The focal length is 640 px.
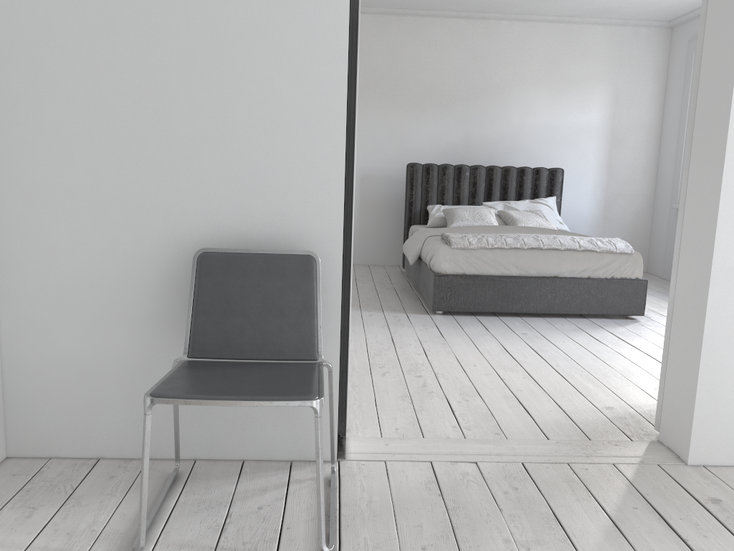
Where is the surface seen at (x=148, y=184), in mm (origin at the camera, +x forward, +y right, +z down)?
(2172, -746, -302)

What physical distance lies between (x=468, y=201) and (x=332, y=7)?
189 inches

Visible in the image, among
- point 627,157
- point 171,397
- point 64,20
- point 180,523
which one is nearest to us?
point 171,397

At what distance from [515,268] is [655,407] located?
6.20 ft

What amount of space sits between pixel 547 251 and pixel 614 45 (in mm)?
3521

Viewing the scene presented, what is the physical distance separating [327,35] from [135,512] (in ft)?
5.40

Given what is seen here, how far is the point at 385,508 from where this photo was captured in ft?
6.69

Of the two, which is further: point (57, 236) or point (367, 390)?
point (367, 390)

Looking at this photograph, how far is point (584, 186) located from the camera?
727 cm

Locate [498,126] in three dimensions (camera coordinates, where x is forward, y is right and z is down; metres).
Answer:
(7.12, 1.47, -1.64)

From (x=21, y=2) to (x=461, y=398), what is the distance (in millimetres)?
2381

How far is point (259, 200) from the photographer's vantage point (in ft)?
7.21

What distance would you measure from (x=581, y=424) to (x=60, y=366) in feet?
6.98

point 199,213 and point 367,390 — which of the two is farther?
point 367,390

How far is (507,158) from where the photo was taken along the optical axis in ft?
23.5

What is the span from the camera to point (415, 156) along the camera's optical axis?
713 centimetres

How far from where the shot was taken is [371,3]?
6.63 metres

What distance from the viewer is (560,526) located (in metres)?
1.97

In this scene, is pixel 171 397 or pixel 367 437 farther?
pixel 367 437

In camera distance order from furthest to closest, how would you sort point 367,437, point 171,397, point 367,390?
point 367,390, point 367,437, point 171,397

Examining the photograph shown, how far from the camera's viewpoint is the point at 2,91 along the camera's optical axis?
210 cm

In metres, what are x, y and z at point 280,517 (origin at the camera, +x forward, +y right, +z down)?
(1.96, -0.27, 0.75)

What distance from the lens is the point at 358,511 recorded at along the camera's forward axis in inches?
79.4
